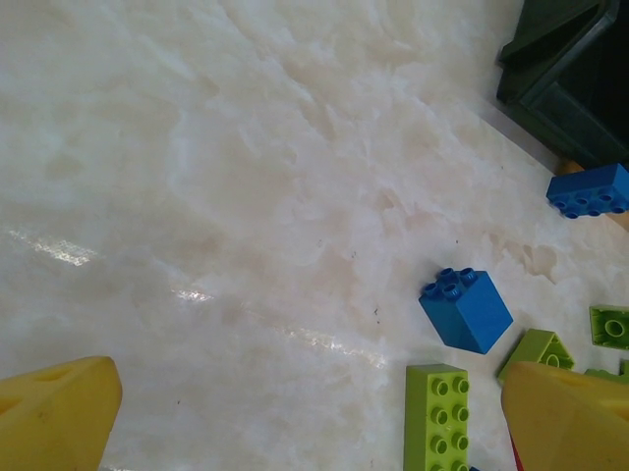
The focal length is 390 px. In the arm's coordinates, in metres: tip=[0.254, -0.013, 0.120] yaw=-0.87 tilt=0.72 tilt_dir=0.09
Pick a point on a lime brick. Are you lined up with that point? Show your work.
Lime brick: pixel (437, 417)
Spot straight below the gripper: (212, 330)
Gap right in the picture: about 0.123 m
Gap up in the picture: about -0.051 m
Picture right, in the arm's axes = (cos(yaw), sin(yaw)) = (cos(-0.87), sin(-0.87)) = (0.645, -0.764)
Picture up, in the arm's axes = (-sin(yaw), cos(yaw)) = (0.764, 0.645)
Move = gap right * picture right + gap up * picture up = 0.123 * (0.645, -0.764) + (-0.051) * (0.764, 0.645) = (0.040, -0.127) m
Goal = tip + move = (0.254, -0.013) + (0.040, -0.127) = (0.294, -0.140) m
Distance to move = sqrt(0.040^2 + (-0.127)^2) = 0.133 m
Lined up (within 0.02 m)? 0.133 >= 0.02, so no
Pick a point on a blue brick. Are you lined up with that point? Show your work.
Blue brick: pixel (465, 306)
Spot straight below the gripper: (212, 330)
Gap right in the picture: about 0.136 m
Gap up in the picture: about 0.011 m
Picture right, in the arm's axes = (cos(yaw), sin(yaw)) = (cos(-0.87), sin(-0.87)) = (0.645, -0.764)
Picture up, in the arm's axes = (-sin(yaw), cos(yaw)) = (0.764, 0.645)
Move = gap right * picture right + gap up * picture up = 0.136 * (0.645, -0.764) + 0.011 * (0.764, 0.645) = (0.096, -0.097) m
Goal = tip + move = (0.254, -0.013) + (0.096, -0.097) = (0.350, -0.110) m
Distance to move = sqrt(0.096^2 + (-0.097)^2) = 0.136 m
Lined up (within 0.02 m)? 0.136 >= 0.02, so no
